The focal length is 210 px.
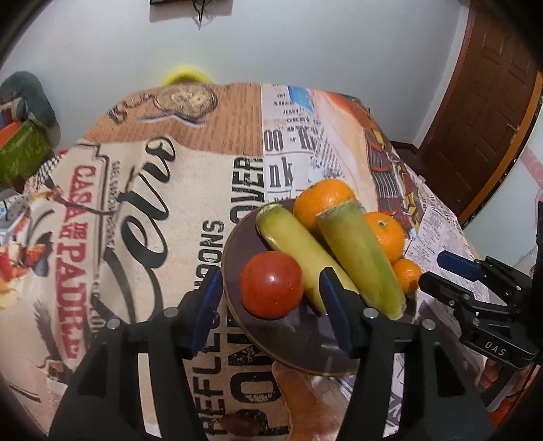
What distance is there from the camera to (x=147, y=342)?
6.0 centimetres

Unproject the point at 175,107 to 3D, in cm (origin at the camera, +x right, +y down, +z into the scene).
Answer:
(-16.8, -19.2, 29.7)

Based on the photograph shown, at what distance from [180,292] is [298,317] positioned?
101 mm

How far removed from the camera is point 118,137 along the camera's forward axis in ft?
0.799

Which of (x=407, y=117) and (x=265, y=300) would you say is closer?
(x=265, y=300)

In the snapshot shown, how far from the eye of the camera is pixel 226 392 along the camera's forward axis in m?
0.112

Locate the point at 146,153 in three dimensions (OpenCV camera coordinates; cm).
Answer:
(-16.9, -8.8, 23.5)

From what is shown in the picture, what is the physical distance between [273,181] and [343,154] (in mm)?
132

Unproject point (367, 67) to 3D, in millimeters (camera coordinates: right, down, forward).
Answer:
(636, -1010, 1015)

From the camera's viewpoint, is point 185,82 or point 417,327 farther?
point 185,82

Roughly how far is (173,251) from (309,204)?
0.450ft

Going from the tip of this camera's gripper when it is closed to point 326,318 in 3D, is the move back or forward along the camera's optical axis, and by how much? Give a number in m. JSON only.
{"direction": "forward", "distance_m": 0.027}

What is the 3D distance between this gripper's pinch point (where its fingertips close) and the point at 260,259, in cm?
1.4

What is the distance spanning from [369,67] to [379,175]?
1272 millimetres

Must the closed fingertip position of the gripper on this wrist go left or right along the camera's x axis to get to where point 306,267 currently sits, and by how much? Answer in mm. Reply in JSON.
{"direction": "right", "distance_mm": 27}

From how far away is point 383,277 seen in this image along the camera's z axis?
14.1 centimetres

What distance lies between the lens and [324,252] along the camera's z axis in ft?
0.543

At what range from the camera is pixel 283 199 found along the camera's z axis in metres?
0.258

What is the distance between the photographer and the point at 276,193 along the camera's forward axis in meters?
0.265

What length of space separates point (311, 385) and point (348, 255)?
0.102m

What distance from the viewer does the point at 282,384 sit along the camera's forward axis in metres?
0.120

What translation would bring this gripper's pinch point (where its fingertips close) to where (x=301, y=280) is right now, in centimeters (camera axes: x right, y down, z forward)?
(2.0, 0.8, 0.8)

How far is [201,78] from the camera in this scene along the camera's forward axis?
2.829 feet

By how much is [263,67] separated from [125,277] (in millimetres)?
1182

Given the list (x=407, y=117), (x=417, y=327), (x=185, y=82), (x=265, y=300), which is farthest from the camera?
(x=407, y=117)

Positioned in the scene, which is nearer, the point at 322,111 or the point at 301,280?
the point at 301,280

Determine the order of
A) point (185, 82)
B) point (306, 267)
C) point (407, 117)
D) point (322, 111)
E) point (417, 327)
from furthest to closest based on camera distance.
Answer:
point (407, 117)
point (185, 82)
point (322, 111)
point (306, 267)
point (417, 327)
